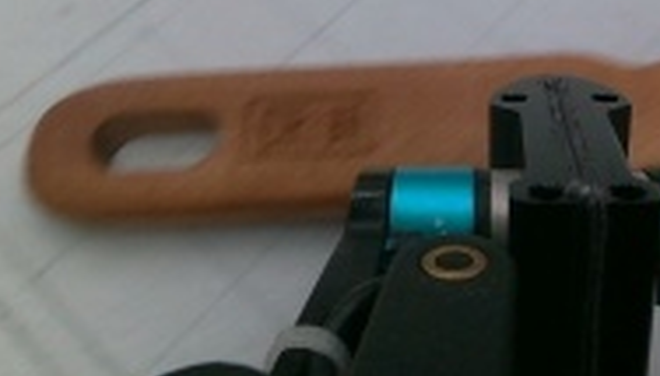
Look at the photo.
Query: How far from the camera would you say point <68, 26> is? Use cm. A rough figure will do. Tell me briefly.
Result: Point <68, 26> has a depth from the camera of 15 centimetres.
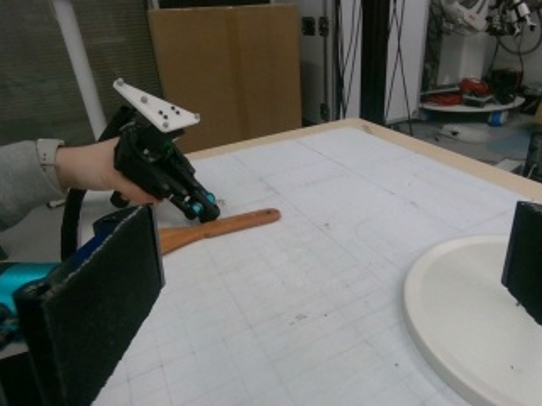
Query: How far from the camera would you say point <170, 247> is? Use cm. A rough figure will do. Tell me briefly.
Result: Point <170, 247> has a depth from the camera of 40 centimetres.
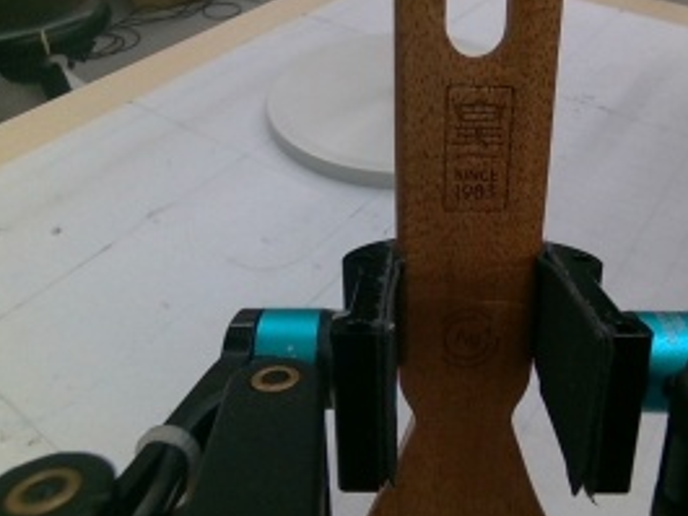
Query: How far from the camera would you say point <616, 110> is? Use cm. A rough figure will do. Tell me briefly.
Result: Point <616, 110> has a depth from the camera of 41 centimetres.
